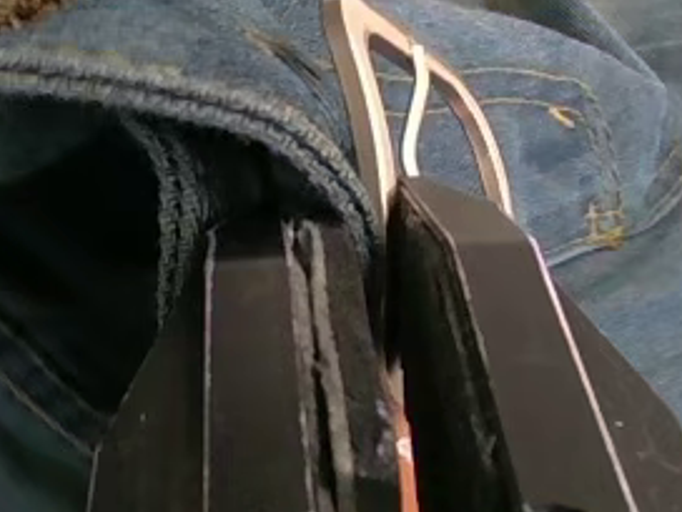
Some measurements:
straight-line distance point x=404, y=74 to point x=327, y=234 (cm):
7.5
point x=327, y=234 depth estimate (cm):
8.4
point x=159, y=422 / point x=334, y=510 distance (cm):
1.3
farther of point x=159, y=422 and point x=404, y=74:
point x=404, y=74
